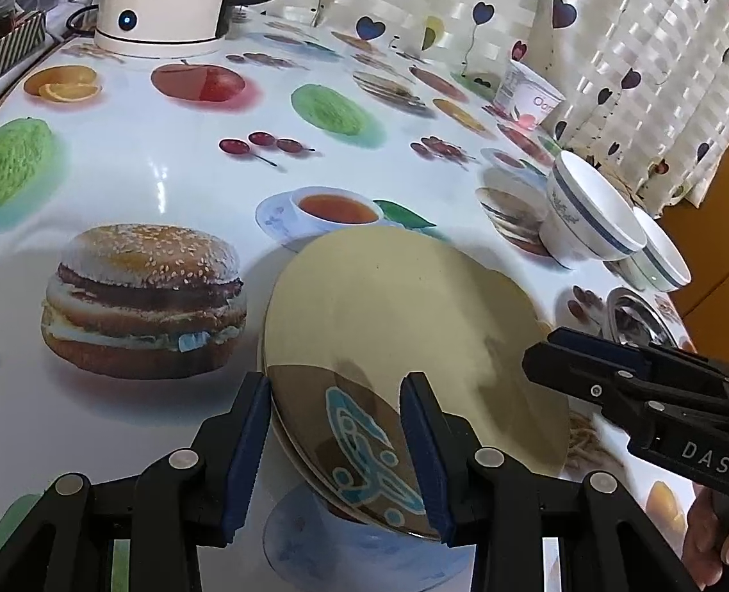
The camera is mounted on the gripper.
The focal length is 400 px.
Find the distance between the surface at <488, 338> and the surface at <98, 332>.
Just about 179 millimetres.

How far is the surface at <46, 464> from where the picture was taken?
Its depth is about 97 millimetres.

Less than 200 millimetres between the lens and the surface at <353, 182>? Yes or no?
No.

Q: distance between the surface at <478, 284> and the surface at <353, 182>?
My estimate is 118 millimetres.

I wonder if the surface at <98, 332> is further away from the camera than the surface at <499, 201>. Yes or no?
No.

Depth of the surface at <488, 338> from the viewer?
Around 188 millimetres.

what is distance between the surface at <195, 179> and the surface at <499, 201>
That's roughly 266 millimetres.

